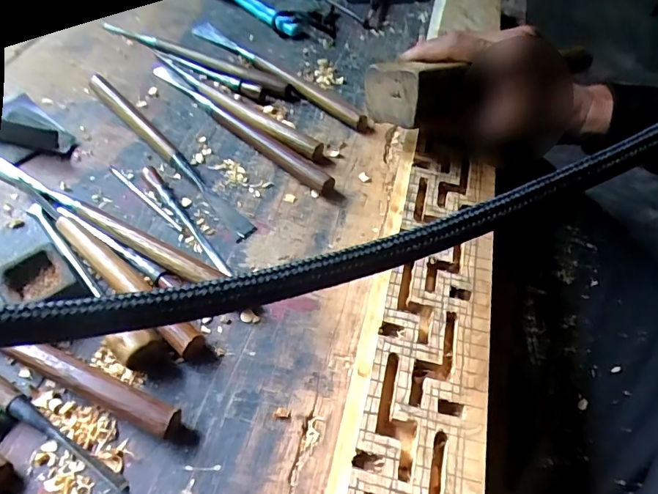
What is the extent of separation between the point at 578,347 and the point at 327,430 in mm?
276

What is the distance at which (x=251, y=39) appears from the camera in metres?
0.56

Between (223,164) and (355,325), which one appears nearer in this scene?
(355,325)

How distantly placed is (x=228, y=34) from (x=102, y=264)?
1.120 feet

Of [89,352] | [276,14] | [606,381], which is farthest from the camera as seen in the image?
[276,14]

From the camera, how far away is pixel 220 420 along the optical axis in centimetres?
29.5

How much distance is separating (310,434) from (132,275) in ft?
0.54

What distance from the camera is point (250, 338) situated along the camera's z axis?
1.076 feet

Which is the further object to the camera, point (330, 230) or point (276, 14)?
point (276, 14)

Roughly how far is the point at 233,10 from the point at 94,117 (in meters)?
0.23

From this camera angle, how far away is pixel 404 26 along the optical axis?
0.60 meters

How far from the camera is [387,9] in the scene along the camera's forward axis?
0.62m

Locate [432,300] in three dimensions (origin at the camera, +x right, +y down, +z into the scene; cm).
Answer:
(7.0, 3.6, 31.9)

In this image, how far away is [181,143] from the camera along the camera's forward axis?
448 millimetres

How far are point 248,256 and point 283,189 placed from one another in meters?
0.08

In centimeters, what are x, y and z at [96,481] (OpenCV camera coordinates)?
(-13.3, 13.4, 27.0)

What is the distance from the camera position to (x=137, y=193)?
0.41m

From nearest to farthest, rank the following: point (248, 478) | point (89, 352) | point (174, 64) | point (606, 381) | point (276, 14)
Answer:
point (248, 478)
point (89, 352)
point (606, 381)
point (174, 64)
point (276, 14)

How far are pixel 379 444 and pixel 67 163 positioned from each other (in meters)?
0.36

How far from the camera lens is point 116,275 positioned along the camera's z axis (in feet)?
1.11

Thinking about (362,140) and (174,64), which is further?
(174,64)

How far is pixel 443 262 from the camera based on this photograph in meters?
0.34

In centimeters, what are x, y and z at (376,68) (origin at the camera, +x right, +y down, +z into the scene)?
(3.8, -14.5, 38.4)
